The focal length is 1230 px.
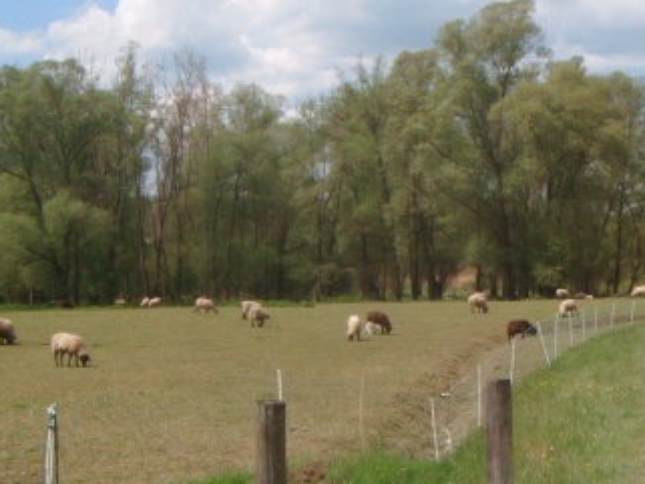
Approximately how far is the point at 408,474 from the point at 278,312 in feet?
200

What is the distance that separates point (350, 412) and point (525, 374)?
764 cm

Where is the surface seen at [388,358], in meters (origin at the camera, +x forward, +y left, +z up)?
(35.62, -1.93, -3.38)

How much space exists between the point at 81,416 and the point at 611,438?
10.5m

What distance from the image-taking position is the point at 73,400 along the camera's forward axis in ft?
82.1

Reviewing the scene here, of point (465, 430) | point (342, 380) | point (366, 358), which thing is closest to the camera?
point (465, 430)

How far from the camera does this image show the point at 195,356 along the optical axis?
36.5 meters

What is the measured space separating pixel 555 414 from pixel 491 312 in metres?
47.4

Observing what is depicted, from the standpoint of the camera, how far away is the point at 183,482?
1437 centimetres

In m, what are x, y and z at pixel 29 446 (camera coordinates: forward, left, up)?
(18.13, 4.11, -2.93)

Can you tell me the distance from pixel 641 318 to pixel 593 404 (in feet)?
116

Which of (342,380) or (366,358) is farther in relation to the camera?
(366,358)

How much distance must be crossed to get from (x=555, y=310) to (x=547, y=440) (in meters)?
54.0

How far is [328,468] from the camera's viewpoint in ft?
49.1

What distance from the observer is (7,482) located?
1499 cm

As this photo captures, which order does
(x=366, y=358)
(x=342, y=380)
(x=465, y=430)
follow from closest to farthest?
(x=465, y=430)
(x=342, y=380)
(x=366, y=358)

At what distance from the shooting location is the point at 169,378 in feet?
97.0

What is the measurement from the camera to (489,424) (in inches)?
442

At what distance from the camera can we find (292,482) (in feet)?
46.5

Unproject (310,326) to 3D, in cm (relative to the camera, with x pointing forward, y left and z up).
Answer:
(5509, 48, -376)

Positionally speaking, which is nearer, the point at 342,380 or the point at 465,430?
the point at 465,430

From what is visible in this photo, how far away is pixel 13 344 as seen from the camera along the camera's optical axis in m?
45.3
